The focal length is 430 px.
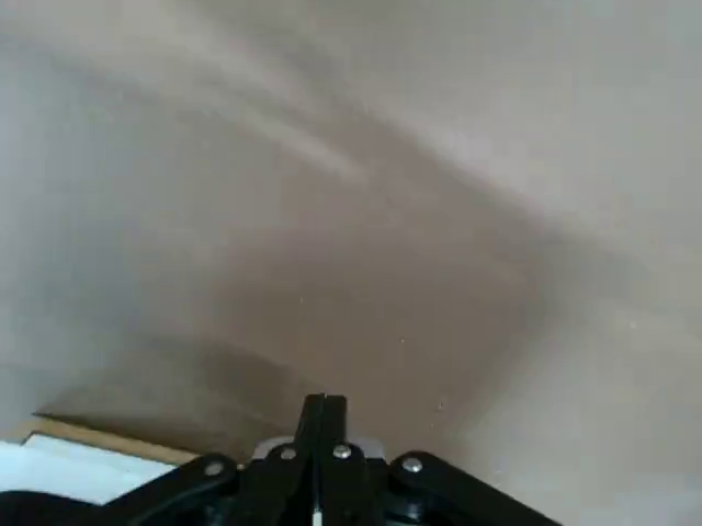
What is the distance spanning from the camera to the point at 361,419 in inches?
11.42

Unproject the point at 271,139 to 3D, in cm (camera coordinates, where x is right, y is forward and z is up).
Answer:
(-3.9, 20.7, 6.1)

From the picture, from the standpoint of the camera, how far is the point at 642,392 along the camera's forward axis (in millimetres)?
272

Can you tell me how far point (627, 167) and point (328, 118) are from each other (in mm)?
148

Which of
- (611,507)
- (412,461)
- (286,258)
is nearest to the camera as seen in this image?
(412,461)

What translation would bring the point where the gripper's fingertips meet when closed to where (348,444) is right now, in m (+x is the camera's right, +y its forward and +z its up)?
(0.007, -0.044, 0.007)

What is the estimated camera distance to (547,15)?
17.9cm

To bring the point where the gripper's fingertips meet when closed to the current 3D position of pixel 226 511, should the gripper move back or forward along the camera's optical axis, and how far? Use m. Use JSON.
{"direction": "back", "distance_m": 0.071}

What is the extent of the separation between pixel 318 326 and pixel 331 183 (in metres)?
0.09

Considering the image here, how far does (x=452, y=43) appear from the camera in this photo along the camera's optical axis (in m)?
0.18

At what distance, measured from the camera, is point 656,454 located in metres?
0.29

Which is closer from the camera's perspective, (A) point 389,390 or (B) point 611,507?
(A) point 389,390

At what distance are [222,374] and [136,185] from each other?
0.13 m

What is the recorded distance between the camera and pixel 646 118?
19.6 cm

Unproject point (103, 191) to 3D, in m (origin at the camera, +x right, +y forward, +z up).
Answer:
(-0.131, 0.222, 0.039)

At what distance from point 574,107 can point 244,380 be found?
24.4cm

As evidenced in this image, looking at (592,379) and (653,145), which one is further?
(592,379)

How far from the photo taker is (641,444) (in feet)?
0.96

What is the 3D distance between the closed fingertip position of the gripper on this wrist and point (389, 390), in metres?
0.13

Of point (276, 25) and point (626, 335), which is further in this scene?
point (626, 335)

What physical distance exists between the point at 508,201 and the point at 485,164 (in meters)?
0.02

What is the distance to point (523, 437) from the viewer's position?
0.29 meters

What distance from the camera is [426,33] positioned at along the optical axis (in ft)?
0.60

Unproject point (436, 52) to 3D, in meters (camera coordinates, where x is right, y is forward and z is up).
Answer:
(0.037, 0.187, 0.094)

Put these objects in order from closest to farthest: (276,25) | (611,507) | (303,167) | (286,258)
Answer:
(276,25) → (303,167) → (286,258) → (611,507)

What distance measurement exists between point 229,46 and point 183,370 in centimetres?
19.7

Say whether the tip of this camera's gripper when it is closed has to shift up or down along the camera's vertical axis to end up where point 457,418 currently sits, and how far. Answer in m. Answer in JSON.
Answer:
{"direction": "down", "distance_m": 0.049}
